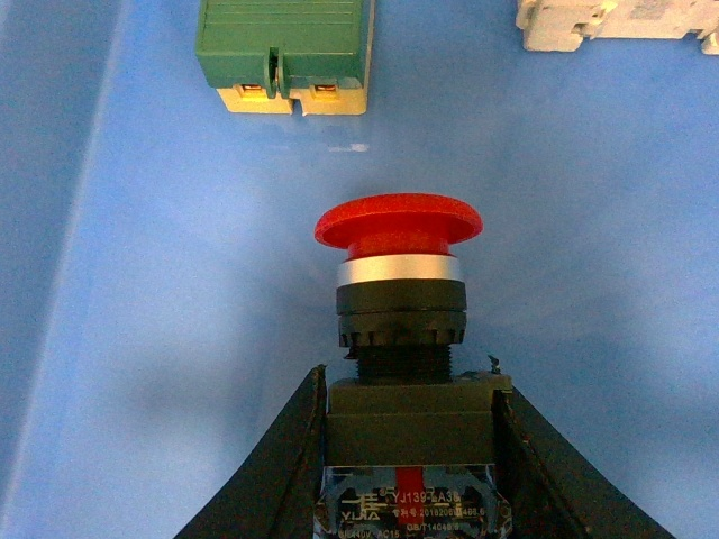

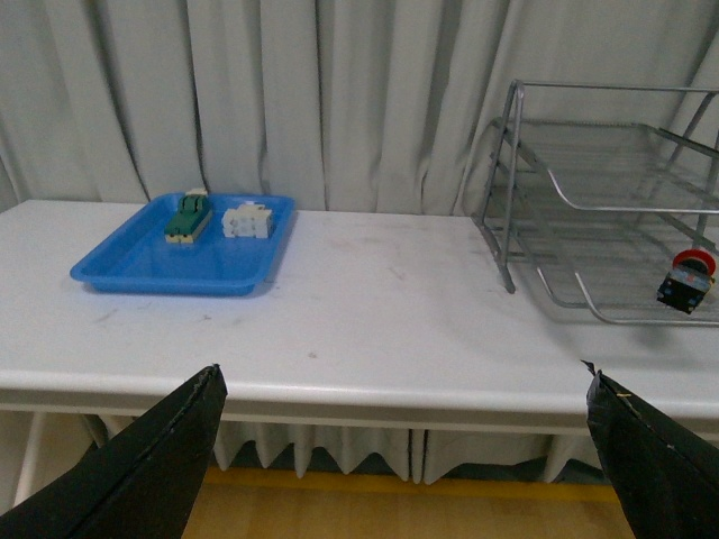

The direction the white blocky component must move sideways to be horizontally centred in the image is right.
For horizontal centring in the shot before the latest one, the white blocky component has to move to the left.
